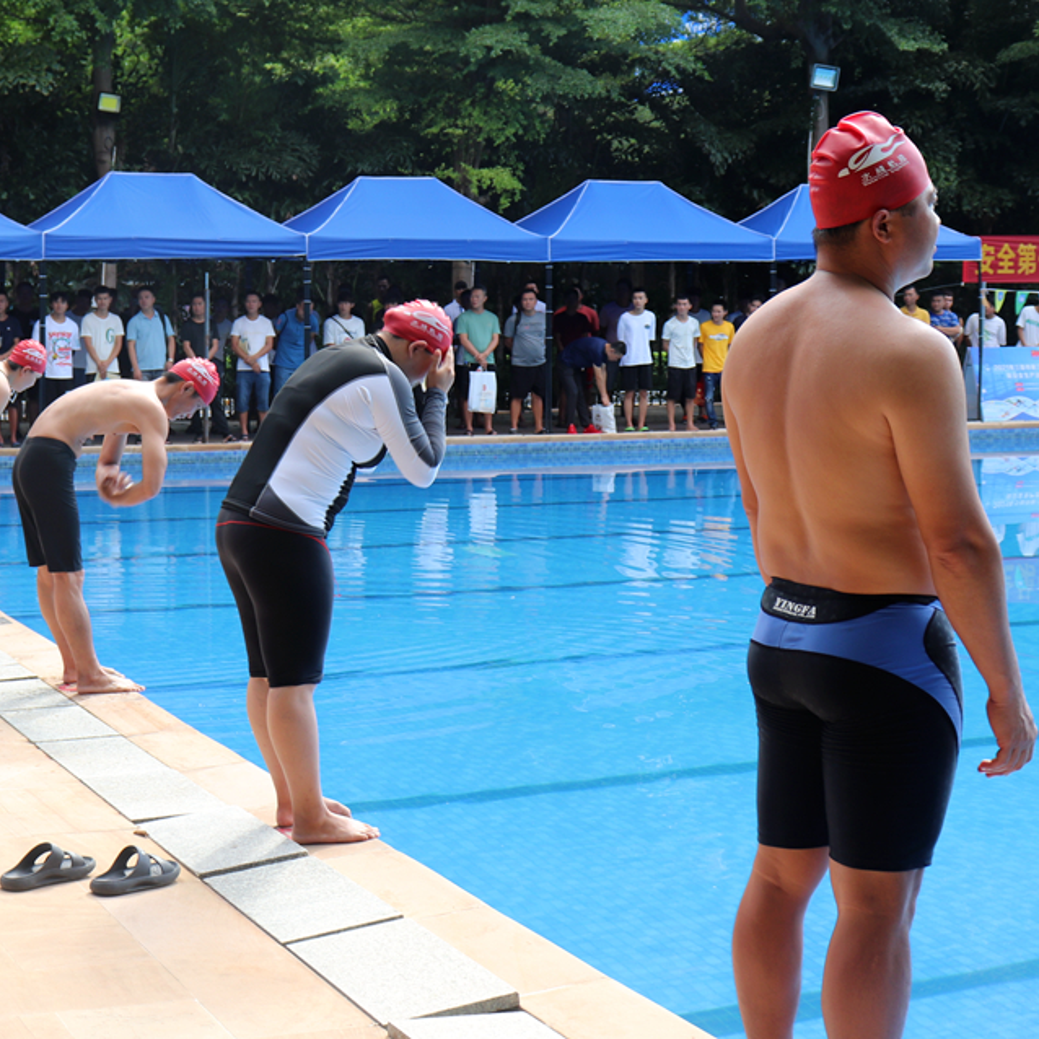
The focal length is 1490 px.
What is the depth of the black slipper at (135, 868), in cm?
375.6
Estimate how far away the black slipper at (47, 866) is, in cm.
373.2
